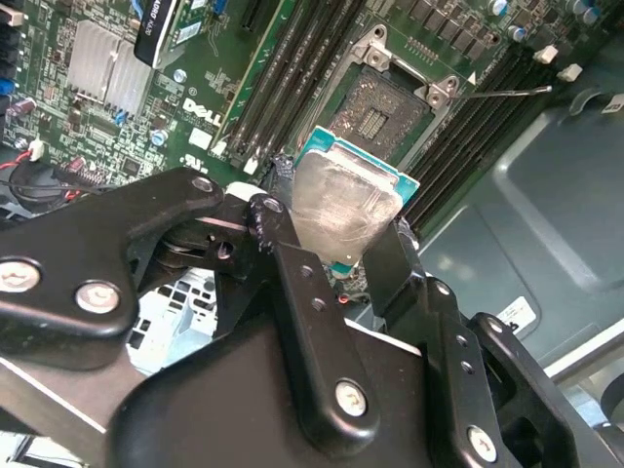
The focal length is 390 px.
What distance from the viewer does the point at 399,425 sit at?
0.230 ft

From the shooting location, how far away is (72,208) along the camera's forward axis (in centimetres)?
7.3

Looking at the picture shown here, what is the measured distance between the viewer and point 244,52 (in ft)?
0.76

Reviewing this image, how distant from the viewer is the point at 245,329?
2.94 inches

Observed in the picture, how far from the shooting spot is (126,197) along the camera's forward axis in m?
0.08

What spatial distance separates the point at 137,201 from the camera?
8.5 centimetres

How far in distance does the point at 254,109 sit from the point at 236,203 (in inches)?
5.93

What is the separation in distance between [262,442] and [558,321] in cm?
17.4

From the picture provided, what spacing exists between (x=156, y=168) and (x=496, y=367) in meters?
0.25

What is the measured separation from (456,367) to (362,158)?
0.259ft

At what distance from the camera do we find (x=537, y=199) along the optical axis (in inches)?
9.01

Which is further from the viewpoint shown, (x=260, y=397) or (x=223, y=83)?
(x=223, y=83)

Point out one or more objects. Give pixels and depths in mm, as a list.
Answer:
- thin locking lever (506, 94): 239 mm
- cpu (345, 200): 143 mm

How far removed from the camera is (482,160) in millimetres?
269

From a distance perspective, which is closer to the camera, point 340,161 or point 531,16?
point 340,161

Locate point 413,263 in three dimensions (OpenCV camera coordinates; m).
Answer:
(0.035, 0.011, 0.130)

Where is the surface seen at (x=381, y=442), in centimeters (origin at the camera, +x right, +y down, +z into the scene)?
(1.2, 3.6, 6.5)

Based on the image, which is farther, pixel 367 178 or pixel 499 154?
pixel 499 154
